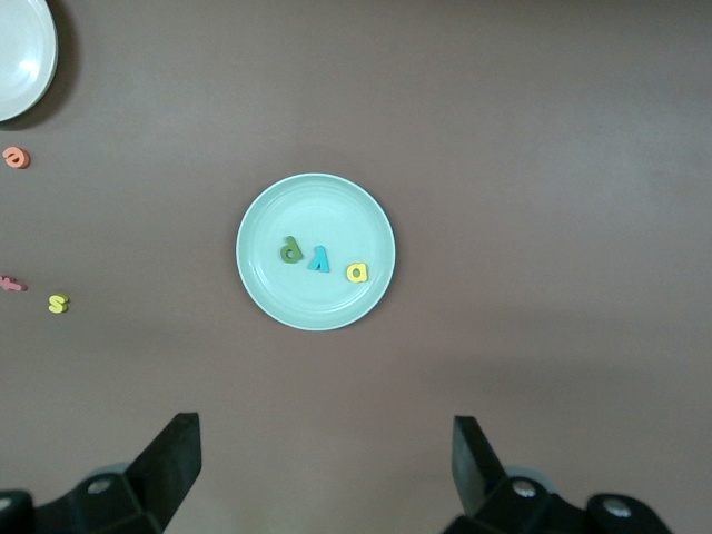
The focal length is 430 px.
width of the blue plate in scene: 19.7 cm
